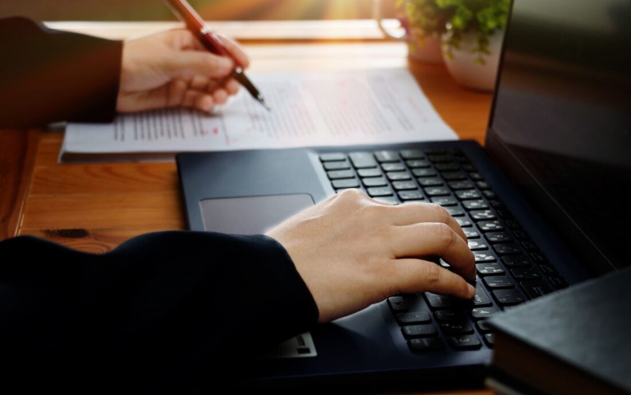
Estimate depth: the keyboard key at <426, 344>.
54.7 cm.
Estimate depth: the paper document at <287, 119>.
84.5 cm.
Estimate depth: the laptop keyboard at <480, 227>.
65.4 cm.
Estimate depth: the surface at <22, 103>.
82.5 cm.
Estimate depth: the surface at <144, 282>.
53.9 cm.
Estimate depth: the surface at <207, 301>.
53.8 cm.
